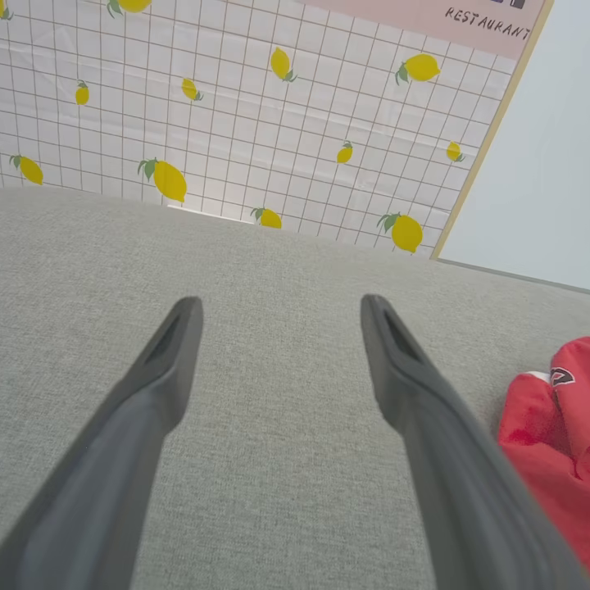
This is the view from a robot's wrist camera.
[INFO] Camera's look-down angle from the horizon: 35°
